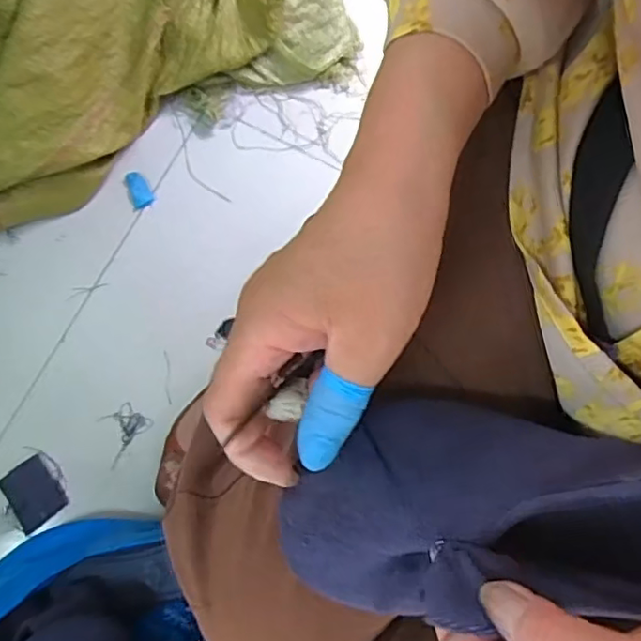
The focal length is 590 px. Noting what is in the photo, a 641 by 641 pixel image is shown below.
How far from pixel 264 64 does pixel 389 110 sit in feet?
2.205

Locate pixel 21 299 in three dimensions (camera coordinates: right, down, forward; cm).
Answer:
(-39.8, -2.7, 79.2)

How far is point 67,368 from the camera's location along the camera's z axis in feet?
2.549

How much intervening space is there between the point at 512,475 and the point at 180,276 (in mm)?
624

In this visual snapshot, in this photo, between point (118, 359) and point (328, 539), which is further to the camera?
point (118, 359)

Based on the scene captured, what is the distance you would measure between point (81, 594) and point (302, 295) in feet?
1.955

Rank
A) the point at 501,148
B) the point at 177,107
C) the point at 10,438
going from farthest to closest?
the point at 177,107 → the point at 10,438 → the point at 501,148

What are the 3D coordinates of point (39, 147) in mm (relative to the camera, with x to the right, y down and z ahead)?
(-346, -213, 734)

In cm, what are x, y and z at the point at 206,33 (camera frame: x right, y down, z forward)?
(-15.3, -38.5, 79.5)

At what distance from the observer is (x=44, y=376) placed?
0.775 m

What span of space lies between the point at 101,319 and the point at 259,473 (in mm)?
605

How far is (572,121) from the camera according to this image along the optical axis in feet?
0.881

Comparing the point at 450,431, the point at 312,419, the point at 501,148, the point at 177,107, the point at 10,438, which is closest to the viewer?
the point at 312,419

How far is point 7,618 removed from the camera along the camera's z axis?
0.616 meters

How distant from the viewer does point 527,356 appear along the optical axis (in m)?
0.293

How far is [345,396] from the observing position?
0.225m

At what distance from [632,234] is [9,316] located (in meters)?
0.764

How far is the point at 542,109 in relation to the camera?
0.923 feet

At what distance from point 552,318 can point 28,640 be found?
59.3 centimetres

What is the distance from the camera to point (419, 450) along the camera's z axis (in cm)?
24.9

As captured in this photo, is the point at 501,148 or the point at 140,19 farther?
the point at 140,19

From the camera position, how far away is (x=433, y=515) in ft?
0.778

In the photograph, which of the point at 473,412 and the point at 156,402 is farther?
the point at 156,402
